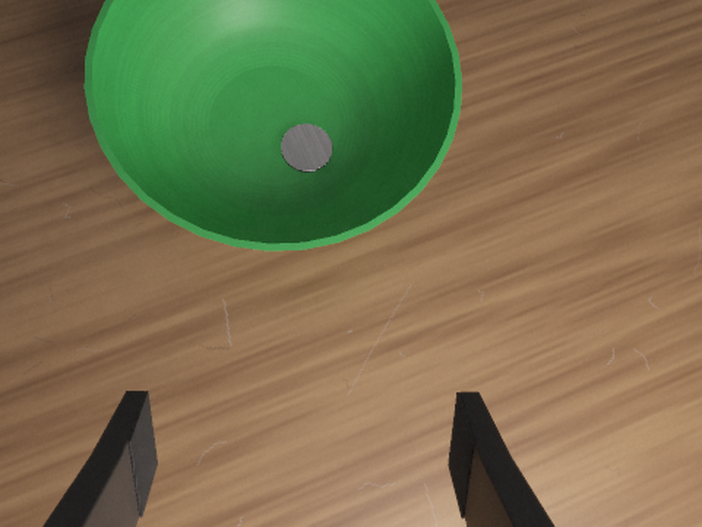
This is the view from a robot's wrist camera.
I'd like the distance from the camera to the coin at pixel (306, 148). Answer in mm.
326 millimeters

Let me know the depth of the bowl at pixel (258, 79). Answer in mm.
335 millimeters

how far is the bowl at pixel (258, 79) from the coin at pixel (306, 148) in real life
Answer in mm.
45 millimeters

What distance is the spot at pixel (34, 501) from the camera at? Answer in mm.
274 millimeters

How much distance separates the camera from the spot at pixel (642, 376)? Answer in mm.
323 millimeters

How far are the spot at pixel (601, 464) and the spot at pixel (354, 34) from each other? Answer in mm.
233 millimeters

